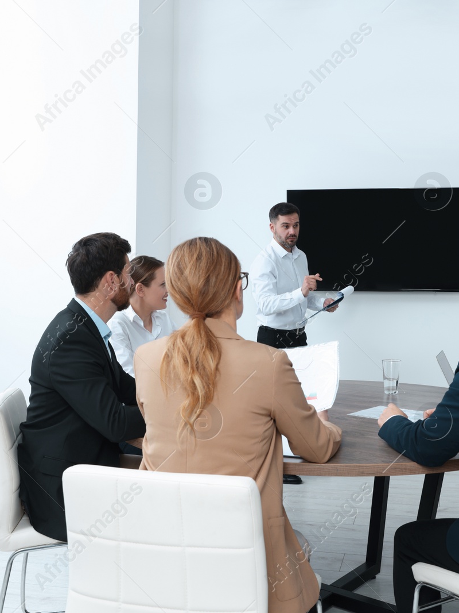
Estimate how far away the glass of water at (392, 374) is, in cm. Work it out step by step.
Endpoints: (391, 358), (391, 394)
Real size ≈ 14.5 cm
Size in the image = 394 − 358 = 36 px
Focal length ≈ 650 px
Depth = focal length × real size / size in the image = 650 × 14.5 / 36 = 261.8 cm
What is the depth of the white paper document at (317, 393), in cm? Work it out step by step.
Endpoints: (296, 347), (292, 456)
Real size ≈ 38.0 cm
Size in the image = √((296 − 292)² + (456 − 347)²) = 109 px
Depth = focal length × real size / size in the image = 650 × 38.0 / 109 = 226.6 cm
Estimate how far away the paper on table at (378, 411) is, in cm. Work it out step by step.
Endpoints: (349, 413), (421, 418)
Real size ≈ 25.5 cm
Size in the image = √((421 − 349)² + (418 − 413)²) = 72 px
Depth = focal length × real size / size in the image = 650 × 25.5 / 72 = 230.2 cm
